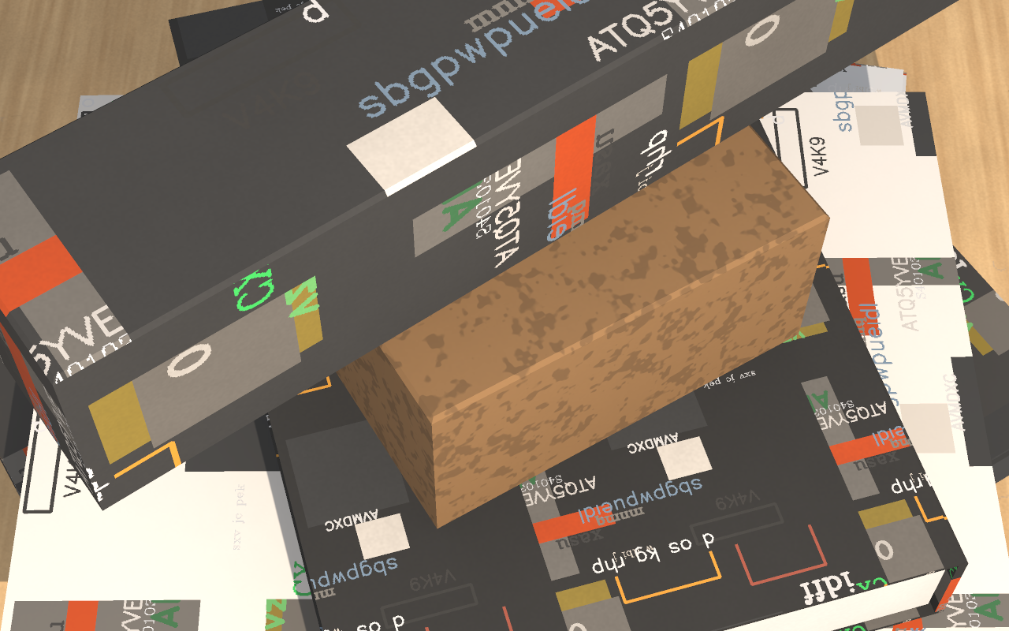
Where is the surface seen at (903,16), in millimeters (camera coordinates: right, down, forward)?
(76, -57, 343)

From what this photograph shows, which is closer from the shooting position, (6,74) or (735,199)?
(735,199)

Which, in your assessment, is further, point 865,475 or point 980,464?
point 980,464

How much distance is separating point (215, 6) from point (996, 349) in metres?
0.238

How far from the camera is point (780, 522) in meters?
0.338

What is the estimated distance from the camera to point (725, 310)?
0.332m

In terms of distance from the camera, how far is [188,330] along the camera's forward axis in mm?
269

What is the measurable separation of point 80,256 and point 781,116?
0.202 meters

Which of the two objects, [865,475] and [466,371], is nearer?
[466,371]

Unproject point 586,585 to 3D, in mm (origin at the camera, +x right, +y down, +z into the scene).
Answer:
(15, 50, 330)

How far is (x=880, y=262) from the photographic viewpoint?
398 mm

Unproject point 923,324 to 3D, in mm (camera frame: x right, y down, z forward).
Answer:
(91, 2, 389)

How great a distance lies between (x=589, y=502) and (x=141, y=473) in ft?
0.295

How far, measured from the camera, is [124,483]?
28.9cm

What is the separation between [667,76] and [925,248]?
120 mm

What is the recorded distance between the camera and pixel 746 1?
302 millimetres

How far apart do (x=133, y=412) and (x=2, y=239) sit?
33 millimetres

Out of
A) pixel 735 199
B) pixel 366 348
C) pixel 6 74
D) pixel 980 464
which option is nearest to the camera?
pixel 366 348

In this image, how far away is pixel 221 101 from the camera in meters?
0.285

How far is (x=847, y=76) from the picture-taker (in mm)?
470

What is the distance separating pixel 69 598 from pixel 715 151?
152 millimetres

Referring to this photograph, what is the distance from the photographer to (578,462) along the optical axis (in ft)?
1.129

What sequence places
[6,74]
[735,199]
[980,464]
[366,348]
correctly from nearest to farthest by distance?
[366,348] → [735,199] → [980,464] → [6,74]
